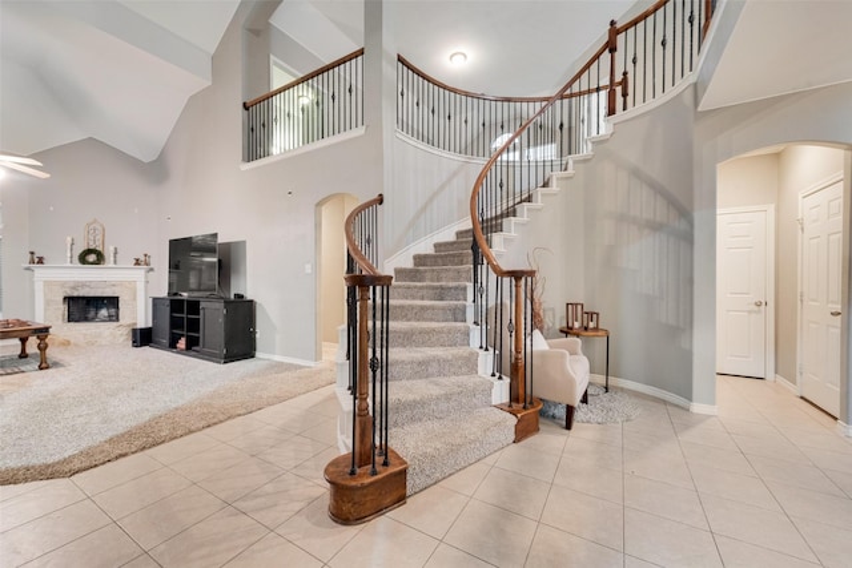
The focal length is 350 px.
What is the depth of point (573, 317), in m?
3.867
